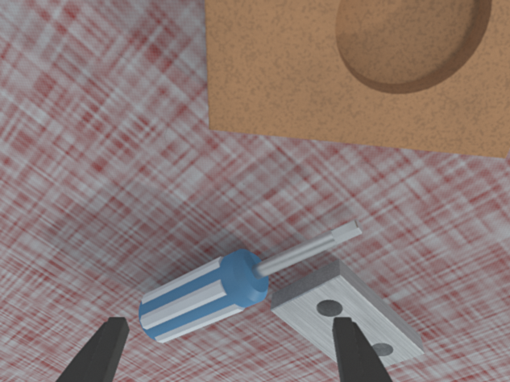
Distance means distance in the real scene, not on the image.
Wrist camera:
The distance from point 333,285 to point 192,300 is 6 cm.
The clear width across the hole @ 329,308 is 1 cm.
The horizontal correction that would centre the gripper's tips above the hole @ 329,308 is 5 cm.
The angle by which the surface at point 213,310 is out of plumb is 84°.
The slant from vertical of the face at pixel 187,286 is 21°.
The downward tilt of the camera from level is 54°.
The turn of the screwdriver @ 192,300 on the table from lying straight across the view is 38°.
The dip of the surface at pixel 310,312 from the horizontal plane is 0°.
